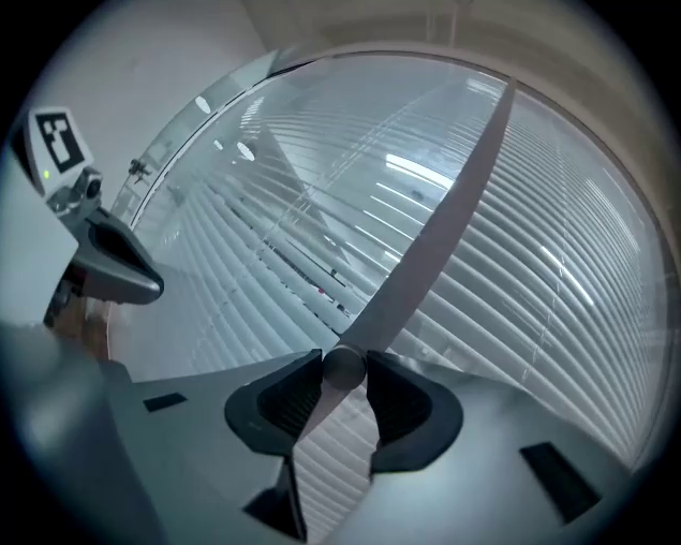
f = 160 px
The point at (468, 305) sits 0.113 metres from the camera.
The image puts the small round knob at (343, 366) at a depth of 0.103 metres.
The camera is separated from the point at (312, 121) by 0.256 metres.
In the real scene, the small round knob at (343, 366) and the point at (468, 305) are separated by 0.111 metres, point to point.
